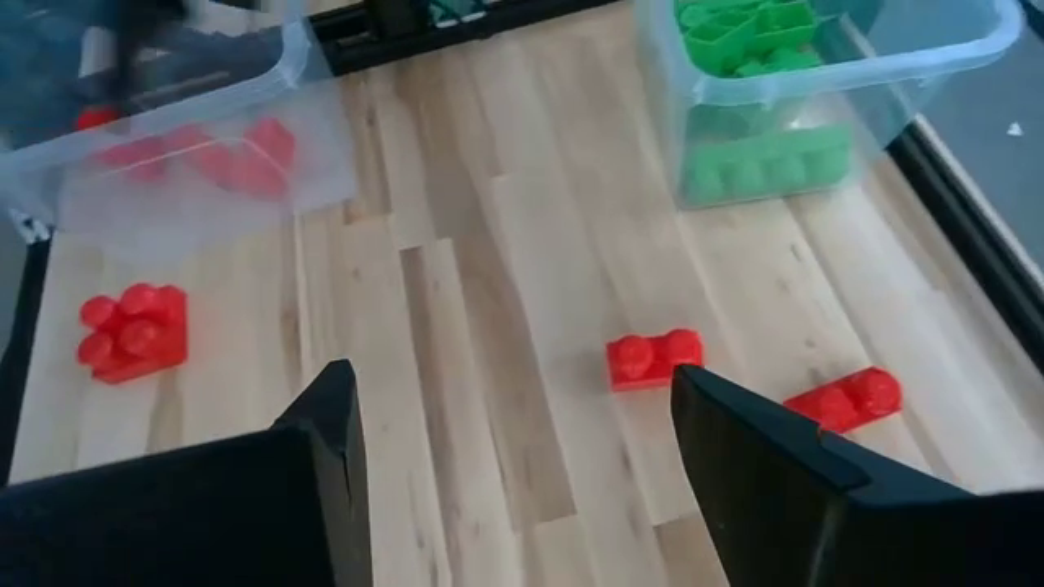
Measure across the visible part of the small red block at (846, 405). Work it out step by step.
Real size ~ 3.0 cm
Edges: (837, 381), (856, 428)
Size in pixels = sqrt((856 - 837)**2 + (428 - 381)**2) = 51 px
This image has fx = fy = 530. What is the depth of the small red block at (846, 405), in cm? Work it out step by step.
Distance from the camera = focal length * real size / size in pixels = 530 * 3.0 / 51 = 31.2 cm
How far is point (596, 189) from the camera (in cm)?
44.2
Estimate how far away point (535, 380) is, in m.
0.381
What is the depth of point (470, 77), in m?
0.511
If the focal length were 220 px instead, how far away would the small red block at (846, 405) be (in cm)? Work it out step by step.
Distance from the camera = focal length * real size / size in pixels = 220 * 3.0 / 51 = 12.9 cm
